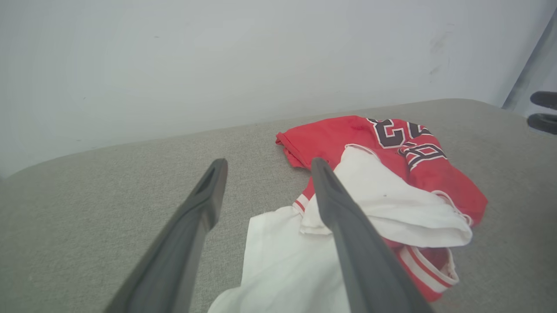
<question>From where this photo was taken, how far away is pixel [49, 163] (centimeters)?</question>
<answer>Depth: 35.3 cm.</answer>
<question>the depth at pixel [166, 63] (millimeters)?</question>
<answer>Roughly 501 mm.</answer>
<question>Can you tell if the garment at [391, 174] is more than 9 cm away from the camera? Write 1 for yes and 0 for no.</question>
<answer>1</answer>
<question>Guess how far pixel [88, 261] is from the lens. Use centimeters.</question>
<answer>Pixel [88, 261] sits about 19.6 cm away.</answer>
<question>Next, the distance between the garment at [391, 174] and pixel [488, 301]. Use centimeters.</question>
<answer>My estimate is 13.3 cm.</answer>
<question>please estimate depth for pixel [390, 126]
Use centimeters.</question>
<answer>Roughly 29.4 cm.</answer>
